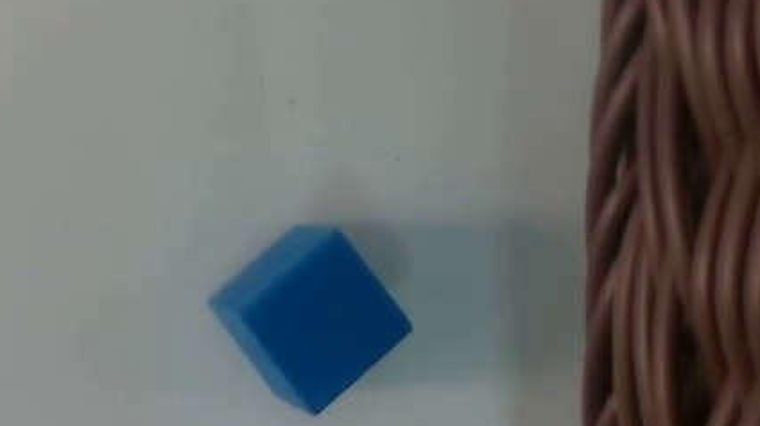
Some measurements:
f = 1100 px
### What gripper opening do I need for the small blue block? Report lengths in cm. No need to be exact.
3cm

